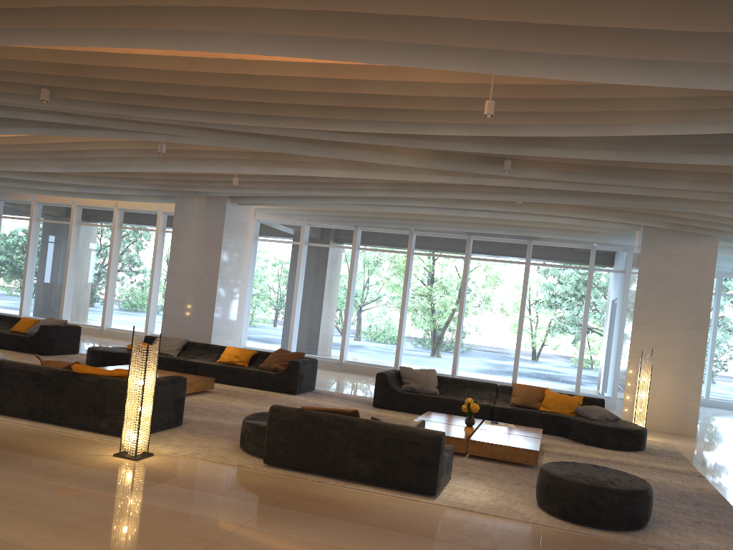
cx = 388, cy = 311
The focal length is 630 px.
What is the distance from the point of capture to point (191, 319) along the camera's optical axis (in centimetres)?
1369

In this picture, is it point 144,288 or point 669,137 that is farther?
point 144,288

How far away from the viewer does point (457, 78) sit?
19.9 feet

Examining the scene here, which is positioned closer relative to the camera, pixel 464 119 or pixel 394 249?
pixel 464 119

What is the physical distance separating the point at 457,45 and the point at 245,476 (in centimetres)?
395

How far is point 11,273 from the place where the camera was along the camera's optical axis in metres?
18.3

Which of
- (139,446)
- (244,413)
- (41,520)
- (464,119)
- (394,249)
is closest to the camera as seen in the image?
(41,520)

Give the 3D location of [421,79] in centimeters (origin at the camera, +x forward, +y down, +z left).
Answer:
(614, -224, -32)

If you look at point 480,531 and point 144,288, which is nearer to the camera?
point 480,531

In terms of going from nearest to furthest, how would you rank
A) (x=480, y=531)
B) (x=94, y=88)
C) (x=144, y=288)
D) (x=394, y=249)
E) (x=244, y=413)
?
(x=480, y=531) → (x=94, y=88) → (x=244, y=413) → (x=394, y=249) → (x=144, y=288)

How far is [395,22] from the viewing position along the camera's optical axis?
470 cm

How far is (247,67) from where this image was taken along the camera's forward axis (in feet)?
21.3

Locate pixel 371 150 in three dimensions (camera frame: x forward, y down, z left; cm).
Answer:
(808, -206, 22)

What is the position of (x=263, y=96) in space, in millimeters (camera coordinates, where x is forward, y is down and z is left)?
(6812, -2310, 1338)

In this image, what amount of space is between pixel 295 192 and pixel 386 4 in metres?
7.27

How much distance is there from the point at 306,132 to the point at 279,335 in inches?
361

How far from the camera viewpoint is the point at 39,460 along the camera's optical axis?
5.38 metres

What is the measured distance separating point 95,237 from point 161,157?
8.18 metres

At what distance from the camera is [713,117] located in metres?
5.62

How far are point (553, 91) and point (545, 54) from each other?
3.78 ft

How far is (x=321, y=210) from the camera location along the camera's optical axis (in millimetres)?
15138

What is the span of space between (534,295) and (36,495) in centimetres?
1159

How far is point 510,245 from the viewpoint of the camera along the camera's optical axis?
14.6 meters
